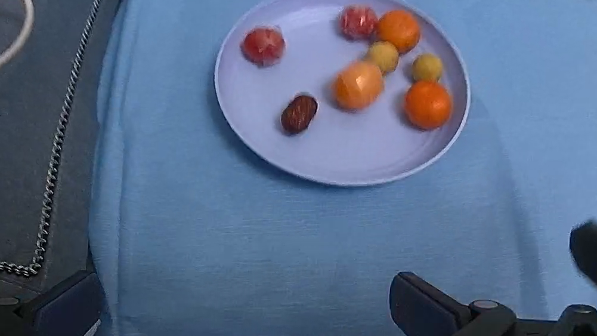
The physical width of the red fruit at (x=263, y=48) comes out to 35 mm.
